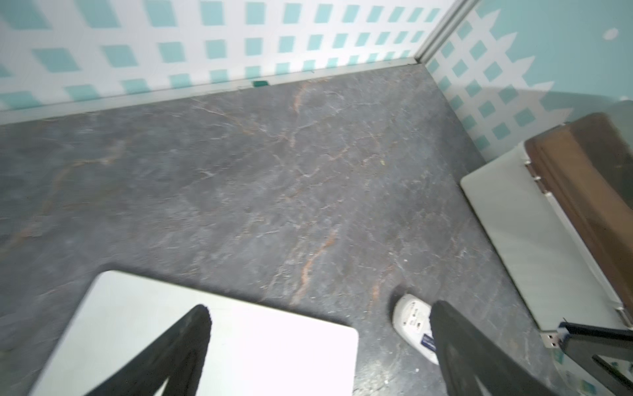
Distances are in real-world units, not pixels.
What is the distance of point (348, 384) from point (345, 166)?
29.6 cm

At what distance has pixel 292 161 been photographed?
1.199 ft

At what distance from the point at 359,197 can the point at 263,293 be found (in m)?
0.21

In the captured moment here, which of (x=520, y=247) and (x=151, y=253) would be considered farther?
(x=520, y=247)

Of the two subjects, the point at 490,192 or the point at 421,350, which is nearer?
the point at 421,350

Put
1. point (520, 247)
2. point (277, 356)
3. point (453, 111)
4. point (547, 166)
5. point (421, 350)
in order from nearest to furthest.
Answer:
point (277, 356) < point (421, 350) < point (547, 166) < point (520, 247) < point (453, 111)

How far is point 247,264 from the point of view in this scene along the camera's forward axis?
0.29m

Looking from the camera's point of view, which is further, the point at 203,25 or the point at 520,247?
the point at 520,247

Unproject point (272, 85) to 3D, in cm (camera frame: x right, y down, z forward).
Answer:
(-8.6, -18.3, 40.6)

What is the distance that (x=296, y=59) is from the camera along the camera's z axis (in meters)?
0.44

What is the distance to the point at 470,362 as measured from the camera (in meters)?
0.07

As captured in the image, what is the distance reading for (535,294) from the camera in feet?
1.33

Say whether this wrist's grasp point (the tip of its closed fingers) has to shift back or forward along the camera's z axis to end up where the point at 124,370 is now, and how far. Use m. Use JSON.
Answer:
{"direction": "back", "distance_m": 0.031}

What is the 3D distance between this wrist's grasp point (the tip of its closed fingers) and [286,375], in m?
0.22

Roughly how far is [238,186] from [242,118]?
0.370 feet

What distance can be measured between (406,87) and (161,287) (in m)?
0.59

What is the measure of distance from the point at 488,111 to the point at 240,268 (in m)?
0.64

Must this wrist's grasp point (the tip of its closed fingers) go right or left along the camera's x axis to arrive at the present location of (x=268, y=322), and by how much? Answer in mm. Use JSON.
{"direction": "left", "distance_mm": 61}

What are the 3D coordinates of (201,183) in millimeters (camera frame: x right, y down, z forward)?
(-164, -11, 307)

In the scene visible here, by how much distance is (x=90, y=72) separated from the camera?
290 millimetres

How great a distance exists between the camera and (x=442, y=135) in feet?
1.70

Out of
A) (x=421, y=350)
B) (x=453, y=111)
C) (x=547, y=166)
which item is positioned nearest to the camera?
(x=421, y=350)

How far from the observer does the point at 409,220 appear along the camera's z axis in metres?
0.40

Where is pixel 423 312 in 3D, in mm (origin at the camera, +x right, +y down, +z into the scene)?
(149, 162, 319)

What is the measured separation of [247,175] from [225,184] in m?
0.03

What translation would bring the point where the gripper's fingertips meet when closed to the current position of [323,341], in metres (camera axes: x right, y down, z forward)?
(0.005, 0.127, 0.187)

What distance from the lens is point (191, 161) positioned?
0.31 meters
